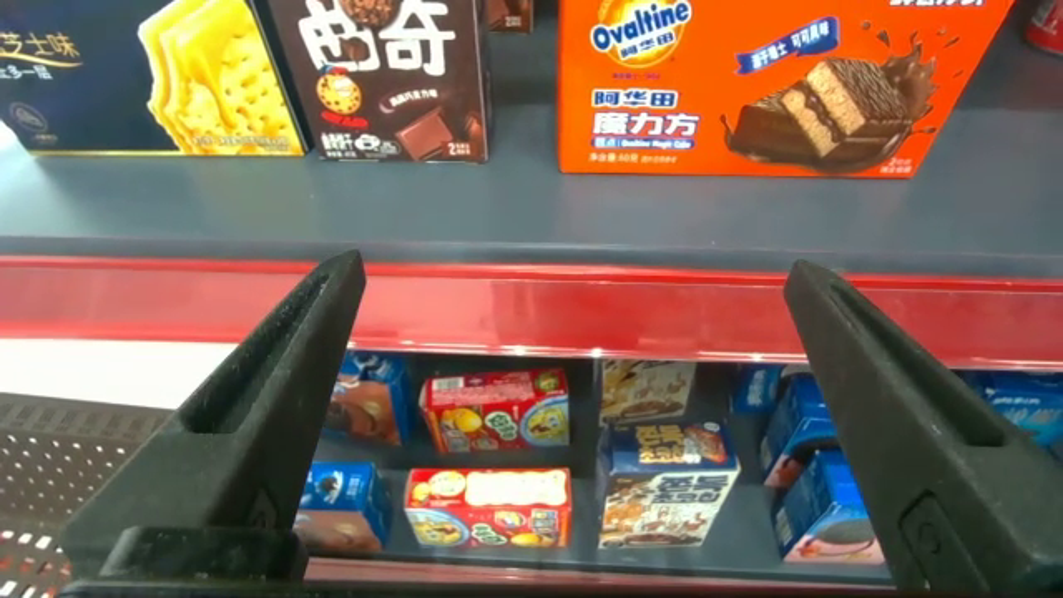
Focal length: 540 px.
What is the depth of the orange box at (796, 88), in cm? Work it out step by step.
Real size: about 15.8 cm
Edges: (560, 88), (962, 88)
Apparent size = 962 - 560 = 402 px
Distance from the camera = focal length * real size / apparent size = 540 * 15.8 / 402 = 21.2 cm
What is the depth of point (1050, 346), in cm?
21.7
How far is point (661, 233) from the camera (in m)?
0.231
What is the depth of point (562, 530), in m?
0.493
